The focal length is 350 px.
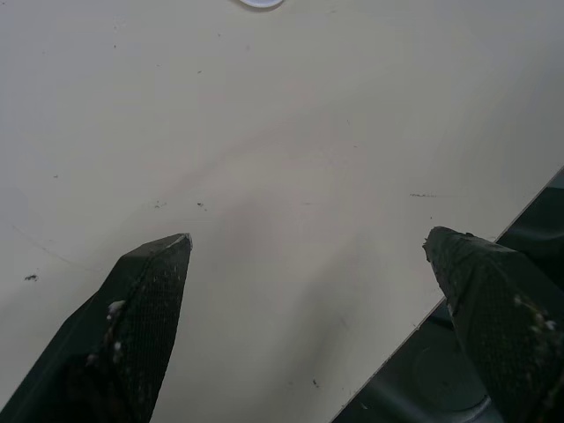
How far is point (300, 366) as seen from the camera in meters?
0.145

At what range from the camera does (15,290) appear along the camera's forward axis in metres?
0.134

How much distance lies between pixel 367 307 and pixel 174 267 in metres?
0.102

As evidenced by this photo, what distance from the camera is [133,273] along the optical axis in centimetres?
7.1

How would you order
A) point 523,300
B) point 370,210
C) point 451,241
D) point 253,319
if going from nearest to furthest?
1. point 523,300
2. point 451,241
3. point 253,319
4. point 370,210

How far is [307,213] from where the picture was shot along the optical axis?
172 millimetres

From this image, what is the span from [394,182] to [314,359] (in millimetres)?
101

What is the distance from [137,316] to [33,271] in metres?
0.101

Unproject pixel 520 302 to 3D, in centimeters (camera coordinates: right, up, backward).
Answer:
(4.4, -1.7, -6.4)

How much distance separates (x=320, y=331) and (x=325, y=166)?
83 millimetres

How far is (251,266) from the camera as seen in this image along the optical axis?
0.512 ft

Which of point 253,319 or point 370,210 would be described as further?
point 370,210

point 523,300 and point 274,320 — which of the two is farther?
point 274,320

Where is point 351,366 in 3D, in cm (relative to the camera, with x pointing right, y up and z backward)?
(3.0, -6.6, -15.0)

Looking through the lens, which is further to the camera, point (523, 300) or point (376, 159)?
point (376, 159)

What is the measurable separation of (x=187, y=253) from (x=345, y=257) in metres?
0.088

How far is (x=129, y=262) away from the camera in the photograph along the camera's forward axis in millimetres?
75

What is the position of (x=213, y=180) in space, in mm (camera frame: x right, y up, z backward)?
(-32, 15, -167)

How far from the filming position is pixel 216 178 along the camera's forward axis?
0.168 meters

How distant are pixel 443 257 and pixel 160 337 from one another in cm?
7.2

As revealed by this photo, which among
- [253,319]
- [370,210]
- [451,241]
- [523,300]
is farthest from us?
[370,210]

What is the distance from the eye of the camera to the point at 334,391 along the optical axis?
145 millimetres

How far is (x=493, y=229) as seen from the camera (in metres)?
0.195
